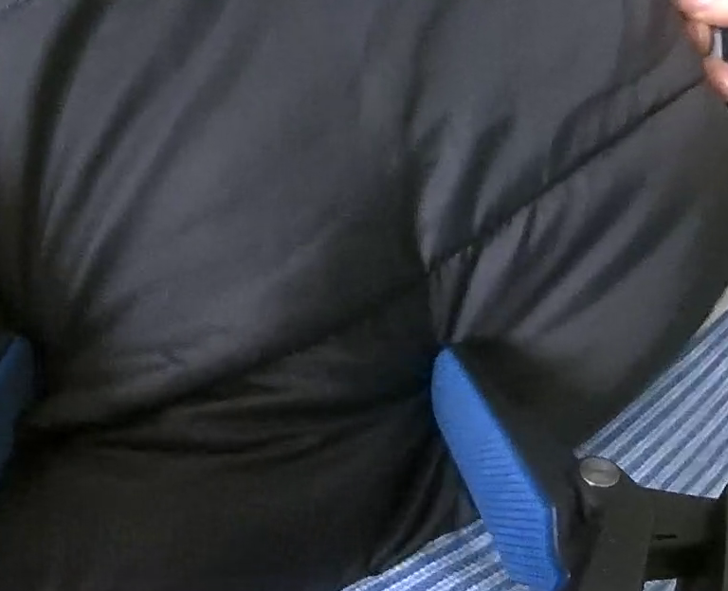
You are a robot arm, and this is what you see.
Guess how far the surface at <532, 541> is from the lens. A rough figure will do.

8 centimetres

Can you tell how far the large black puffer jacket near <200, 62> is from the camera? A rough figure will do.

10 centimetres

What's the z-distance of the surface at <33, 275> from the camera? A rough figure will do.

10 centimetres

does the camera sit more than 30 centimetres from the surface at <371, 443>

no

